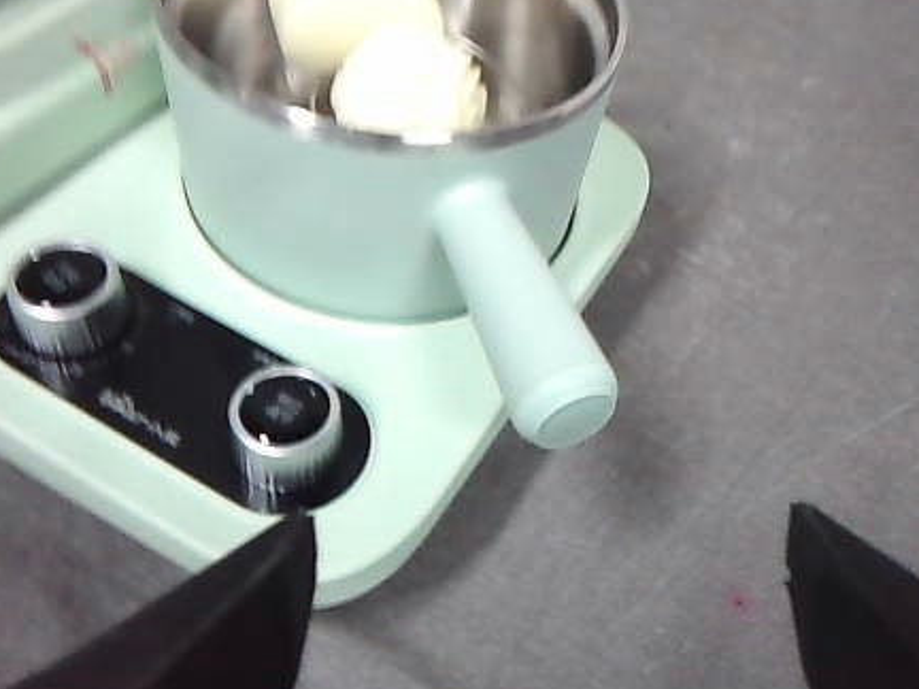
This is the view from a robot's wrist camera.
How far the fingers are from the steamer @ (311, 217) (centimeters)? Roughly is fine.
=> 21
